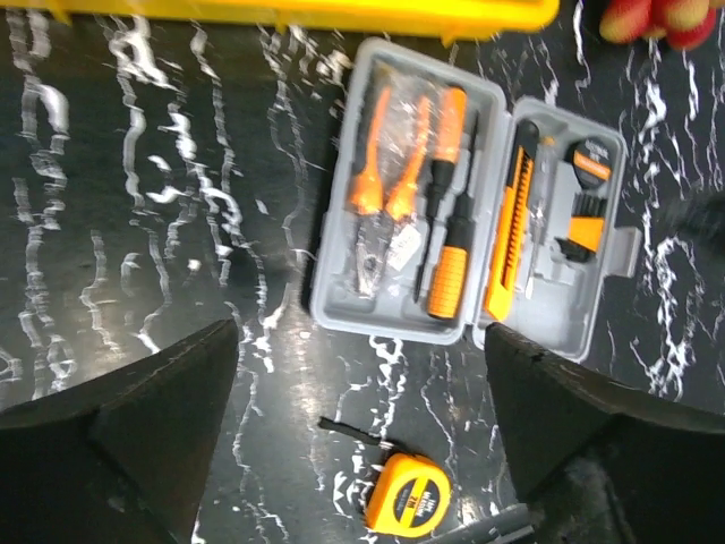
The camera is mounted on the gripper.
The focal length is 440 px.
To keep the orange utility knife at pixel (512, 221) in view, which half of the photo should you cover, the left or right?

Left.

On which side should I place a label so it stays clear of the orange utility knife at pixel (512, 221), left or right?

Left.

